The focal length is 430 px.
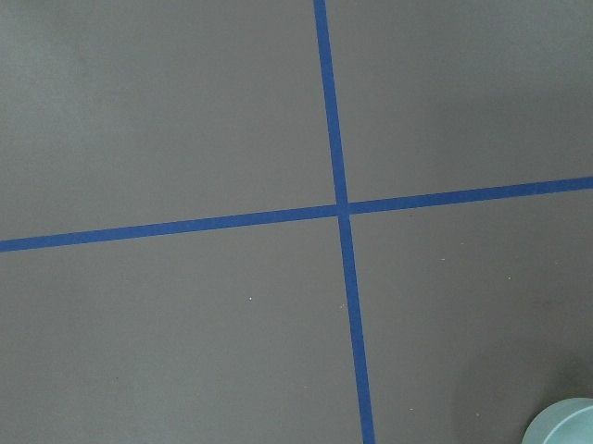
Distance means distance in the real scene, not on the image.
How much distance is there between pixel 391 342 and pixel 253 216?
158mm

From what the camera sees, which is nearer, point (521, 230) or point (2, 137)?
point (521, 230)

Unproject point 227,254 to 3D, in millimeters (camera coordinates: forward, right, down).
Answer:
(370, -59, 27)

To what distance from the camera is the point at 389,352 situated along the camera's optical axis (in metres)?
0.361

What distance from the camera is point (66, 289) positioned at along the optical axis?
0.376m

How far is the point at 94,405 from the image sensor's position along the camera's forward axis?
37.1cm

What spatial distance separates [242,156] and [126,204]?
110 mm

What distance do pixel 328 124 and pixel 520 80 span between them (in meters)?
0.166

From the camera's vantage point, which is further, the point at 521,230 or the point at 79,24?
the point at 79,24

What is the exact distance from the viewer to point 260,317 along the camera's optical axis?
0.367m

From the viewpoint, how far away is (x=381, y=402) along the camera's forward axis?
0.360 m

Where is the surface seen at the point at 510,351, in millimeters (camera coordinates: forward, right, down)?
(356, 178, 107)

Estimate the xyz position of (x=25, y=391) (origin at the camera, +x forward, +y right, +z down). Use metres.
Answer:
(0.375, -0.237, 0.147)

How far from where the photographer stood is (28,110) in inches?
15.08

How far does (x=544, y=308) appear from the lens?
1.169 feet

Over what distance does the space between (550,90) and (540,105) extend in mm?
16

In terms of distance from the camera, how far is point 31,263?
1.241 feet

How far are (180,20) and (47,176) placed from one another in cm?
18.1

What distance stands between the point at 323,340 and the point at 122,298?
0.583 ft

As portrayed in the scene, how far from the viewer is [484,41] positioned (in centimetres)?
36.6
